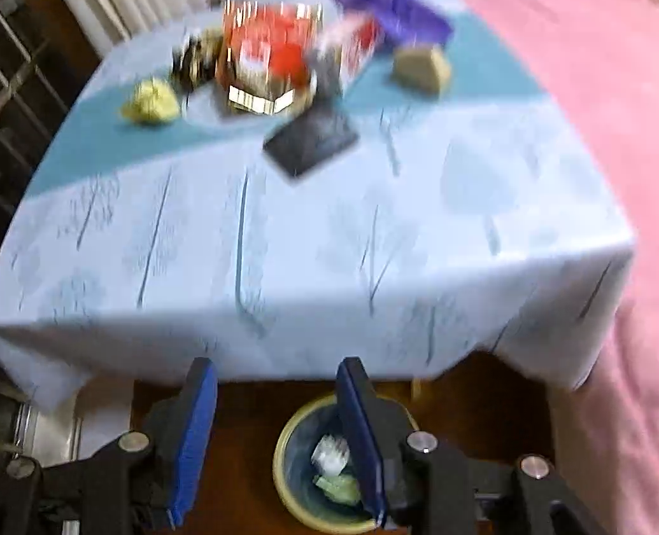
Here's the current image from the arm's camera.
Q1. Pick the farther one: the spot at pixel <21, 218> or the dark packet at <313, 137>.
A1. spot at pixel <21, 218>

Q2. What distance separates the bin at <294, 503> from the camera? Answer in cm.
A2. 54.3

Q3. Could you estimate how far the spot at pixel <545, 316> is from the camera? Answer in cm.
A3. 31.7

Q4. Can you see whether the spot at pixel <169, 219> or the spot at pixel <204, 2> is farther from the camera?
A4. spot at pixel <204, 2>

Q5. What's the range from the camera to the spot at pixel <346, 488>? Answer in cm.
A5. 70.1

